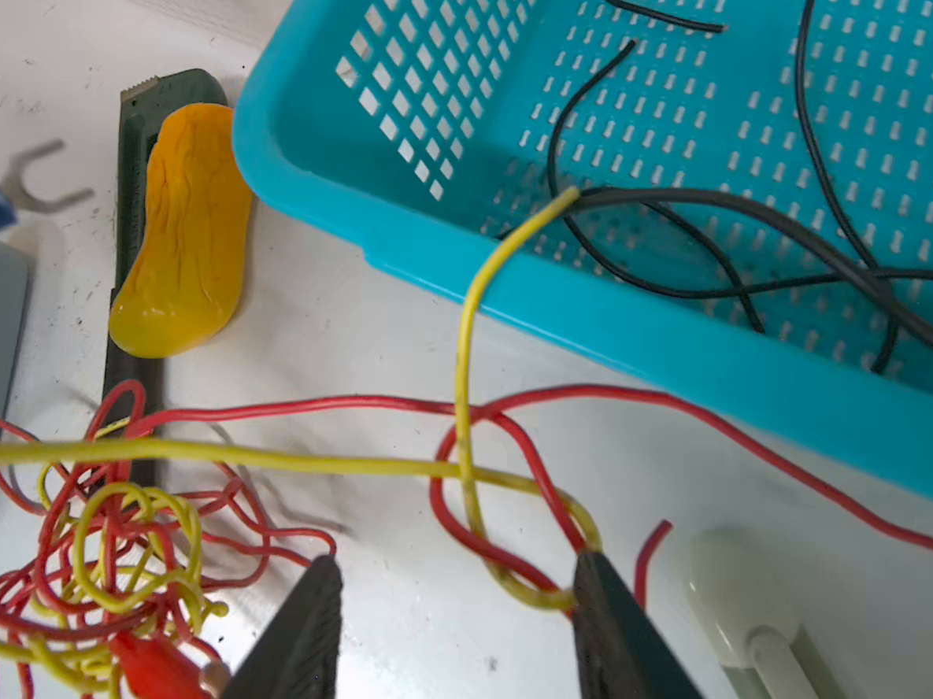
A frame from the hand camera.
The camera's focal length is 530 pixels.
### Want the orange-yellow rubbery grip at (184, 234) farther from the image centre? Push it from which side, left or right?
[A] right [B] left
A

### If the orange-yellow rubbery grip at (184, 234) were reflected across the gripper in the camera view, which side of the gripper would it end up on, right or left?
[A] right [B] left
A

